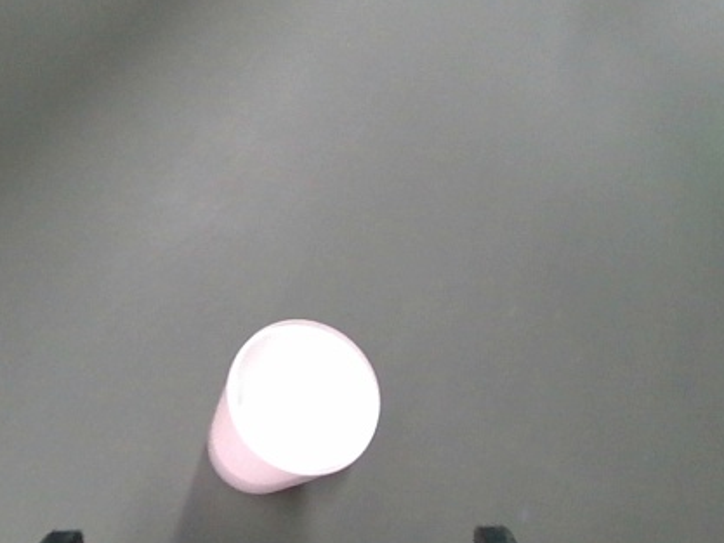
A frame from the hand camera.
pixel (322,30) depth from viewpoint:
594 mm.
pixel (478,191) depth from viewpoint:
574 mm.
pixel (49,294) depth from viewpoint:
365 mm.
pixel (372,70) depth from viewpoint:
596 mm.
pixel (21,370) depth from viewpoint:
337 mm.
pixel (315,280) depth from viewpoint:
452 mm.
